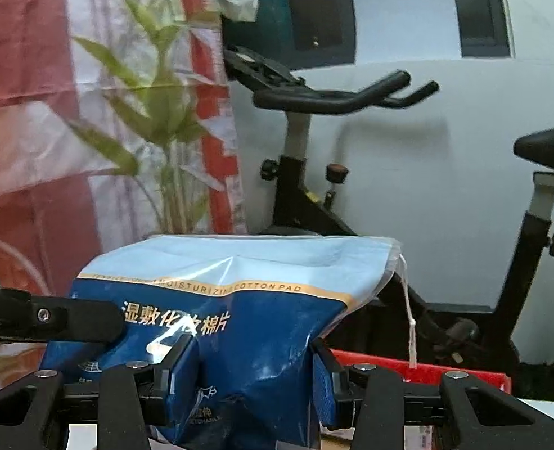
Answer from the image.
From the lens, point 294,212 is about 101 cm away.
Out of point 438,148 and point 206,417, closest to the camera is point 206,417.
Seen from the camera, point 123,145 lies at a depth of 65 cm.
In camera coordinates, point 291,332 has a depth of 14 cm.
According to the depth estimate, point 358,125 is 116 cm from the camera.
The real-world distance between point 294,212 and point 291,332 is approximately 87 cm.
